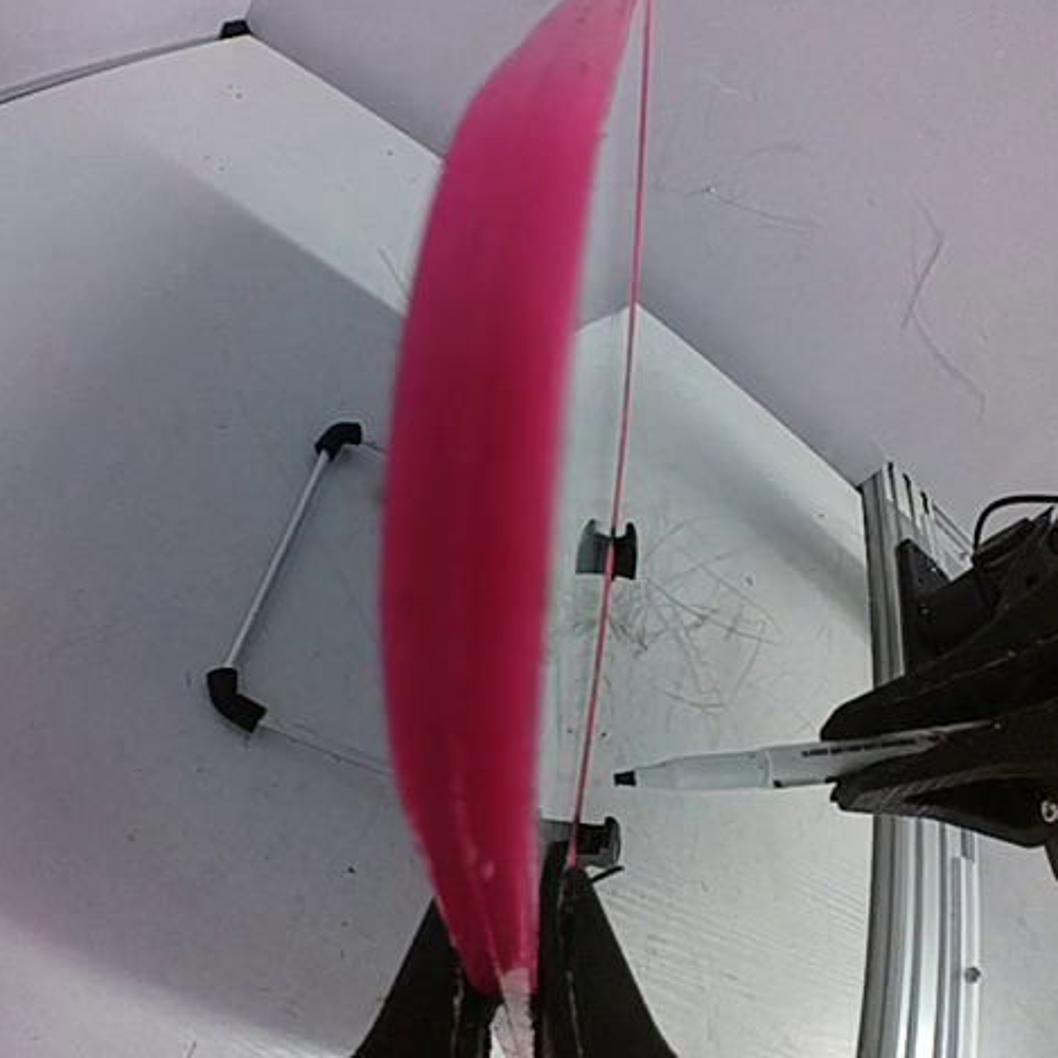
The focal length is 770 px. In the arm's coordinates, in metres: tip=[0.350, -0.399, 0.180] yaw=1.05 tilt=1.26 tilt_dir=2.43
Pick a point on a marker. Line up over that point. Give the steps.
Marker: pixel (806, 763)
Where the gripper would land: (245, 988)
Offset right in the picture ≈ 0.078 m
Offset up in the picture ≈ 0.038 m
Picture right, in the arm's axes = (cos(yaw), sin(yaw)) = (cos(1.05), sin(1.05)) = (0.498, 0.867)
Picture up, in the arm's axes = (-sin(yaw), cos(yaw)) = (-0.867, 0.498)
Move = offset right × picture right + offset up × picture up = 0.078 × (0.498, 0.867) + 0.038 × (-0.867, 0.498) = (0.006, 0.087) m
Goal = tip + move = (0.350, -0.399) + (0.006, 0.087) = (0.356, -0.312) m
Length of the move = √(0.006² + 0.087²) = 0.087 m
Lined up before the move (within 0.02 m)? 0.087 ≥ 0.02, so no
